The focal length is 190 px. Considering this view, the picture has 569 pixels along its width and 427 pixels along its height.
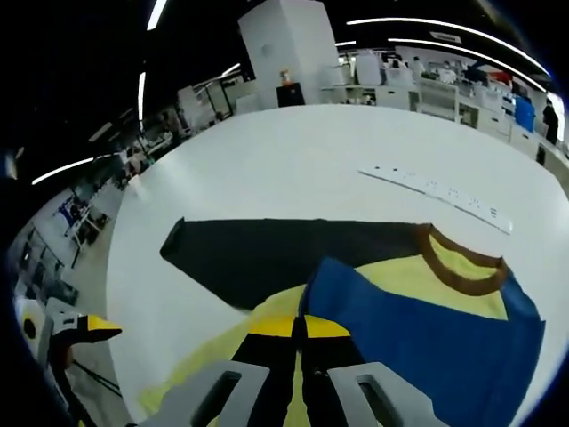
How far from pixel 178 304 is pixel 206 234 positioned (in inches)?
5.04

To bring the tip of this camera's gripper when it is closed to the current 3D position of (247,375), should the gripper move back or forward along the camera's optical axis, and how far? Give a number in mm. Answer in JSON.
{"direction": "back", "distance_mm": 79}

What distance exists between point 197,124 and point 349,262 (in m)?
5.752

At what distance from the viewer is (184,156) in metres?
0.837

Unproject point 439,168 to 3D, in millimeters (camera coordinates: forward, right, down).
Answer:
(276, 283, -118)

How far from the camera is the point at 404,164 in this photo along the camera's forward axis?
30.6 cm

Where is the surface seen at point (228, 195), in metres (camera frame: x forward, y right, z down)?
(0.369, -0.139, -0.069)

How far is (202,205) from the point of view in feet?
1.227

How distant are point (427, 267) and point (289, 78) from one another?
2.785 meters

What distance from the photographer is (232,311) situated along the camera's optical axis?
0.615 feet

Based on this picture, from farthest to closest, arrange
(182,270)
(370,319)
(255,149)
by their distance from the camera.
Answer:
(255,149), (182,270), (370,319)

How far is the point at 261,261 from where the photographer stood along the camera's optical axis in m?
0.226

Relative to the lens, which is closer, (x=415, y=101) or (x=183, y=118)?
(x=415, y=101)

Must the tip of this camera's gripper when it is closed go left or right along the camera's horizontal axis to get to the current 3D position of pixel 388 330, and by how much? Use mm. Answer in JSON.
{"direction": "right", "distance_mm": 70}

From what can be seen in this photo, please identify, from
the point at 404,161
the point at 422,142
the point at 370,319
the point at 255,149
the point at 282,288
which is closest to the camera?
the point at 370,319

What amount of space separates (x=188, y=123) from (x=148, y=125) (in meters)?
1.192

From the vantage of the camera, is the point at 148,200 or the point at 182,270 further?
the point at 148,200

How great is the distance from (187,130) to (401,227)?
5.736 m

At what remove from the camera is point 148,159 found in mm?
3433

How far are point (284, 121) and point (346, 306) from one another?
0.783 meters

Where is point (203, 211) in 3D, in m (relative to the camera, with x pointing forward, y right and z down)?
(0.353, -0.188, -0.035)

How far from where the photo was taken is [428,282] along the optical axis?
14.9 cm

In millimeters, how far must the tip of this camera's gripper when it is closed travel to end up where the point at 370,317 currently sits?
64

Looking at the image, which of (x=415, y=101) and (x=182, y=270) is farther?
(x=415, y=101)

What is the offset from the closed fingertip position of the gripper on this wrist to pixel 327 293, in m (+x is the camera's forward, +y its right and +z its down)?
(0.031, 0.018, 0.002)

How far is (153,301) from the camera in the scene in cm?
21.8

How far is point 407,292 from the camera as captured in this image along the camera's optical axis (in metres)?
0.151
